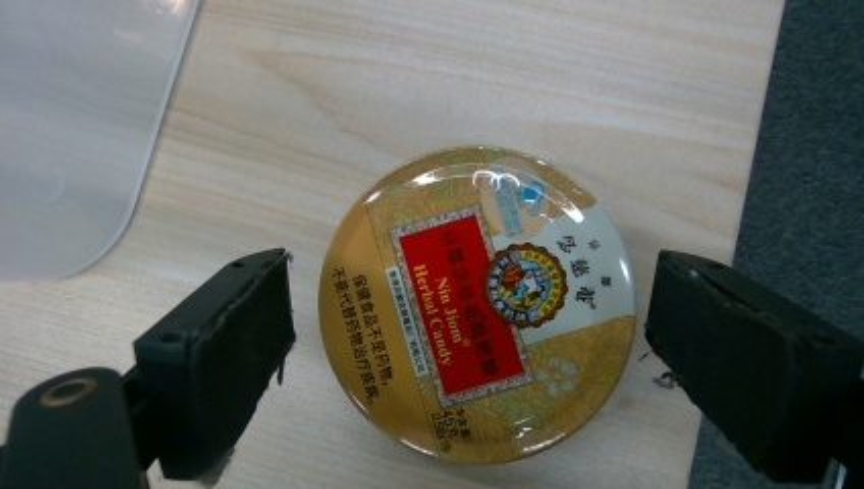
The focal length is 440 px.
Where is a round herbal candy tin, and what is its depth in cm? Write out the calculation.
Location: (477, 320)
Endpoints: (477, 147), (477, 461)
Apparent size = 461 - 147 = 314 px
Real size ~ 6.9 cm
Depth = focal length * real size / apparent size = 440 * 6.9 / 314 = 9.7 cm
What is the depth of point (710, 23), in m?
0.124
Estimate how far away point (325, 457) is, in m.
0.121
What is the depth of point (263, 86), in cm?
12.9
